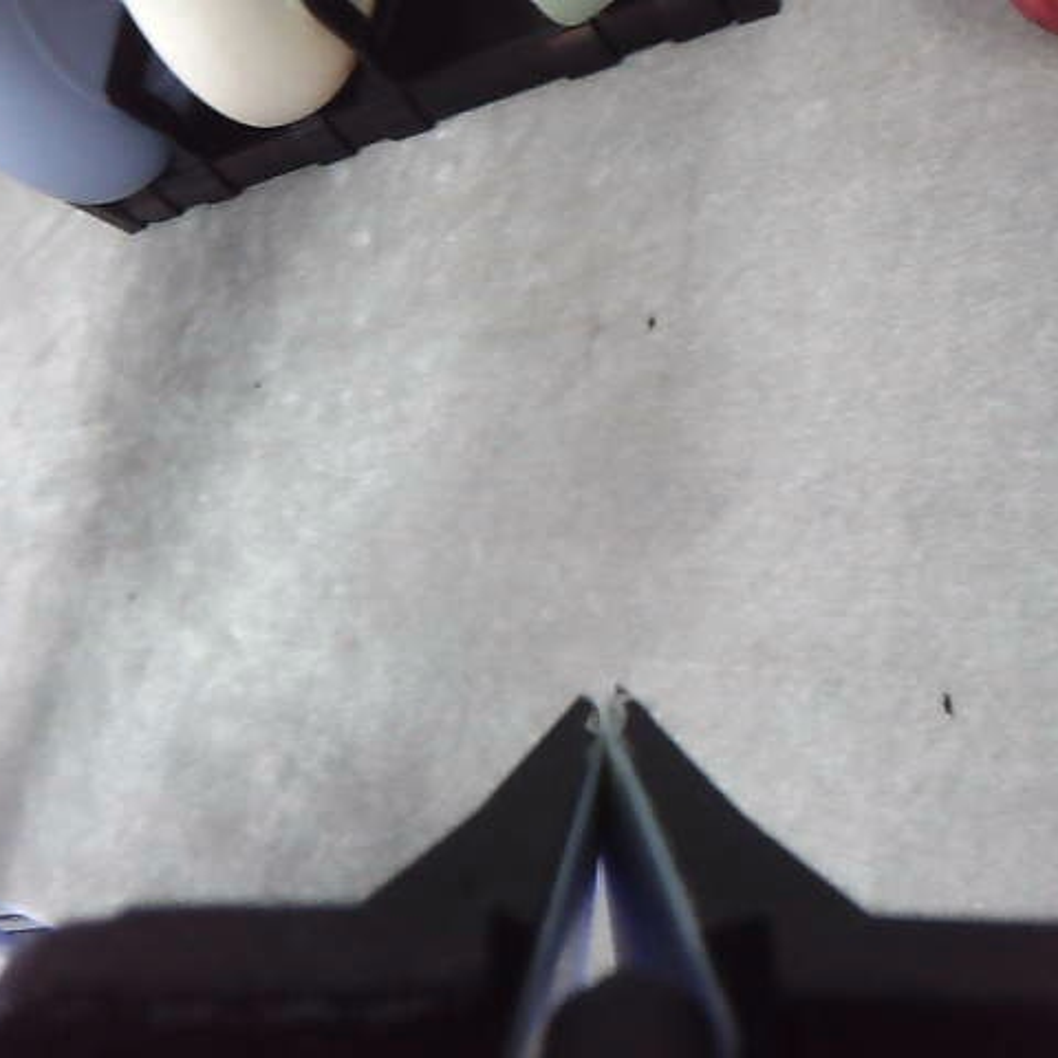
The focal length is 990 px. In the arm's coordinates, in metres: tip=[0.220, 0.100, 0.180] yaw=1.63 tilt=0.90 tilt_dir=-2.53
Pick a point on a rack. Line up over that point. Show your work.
Rack: at (446, 78)
Spot straight below the gripper: (977, 838)
Offset right in the picture ~ -0.171 m
Offset up in the picture ~ 0.305 m
Picture right, in the arm's axes = (cos(yaw), sin(yaw)) = (cos(1.63), sin(1.63)) = (-0.059, 0.998)
Picture up, in the arm's axes = (-sin(yaw), cos(yaw)) = (-0.998, -0.059)
Move = offset right * picture right + offset up * picture up = -0.171 * (-0.059, 0.998) + 0.305 * (-0.998, -0.059) = (-0.294, -0.189) m
New position = tip + move = (0.220, 0.100) + (-0.294, -0.189) = (-0.074, -0.089) m
Distance to move = sqrt((-0.294)**2 + (-0.189)**2) = 0.350 m
Lined up to begin with (within 0.02 m)? 0.350 >= 0.02, so no
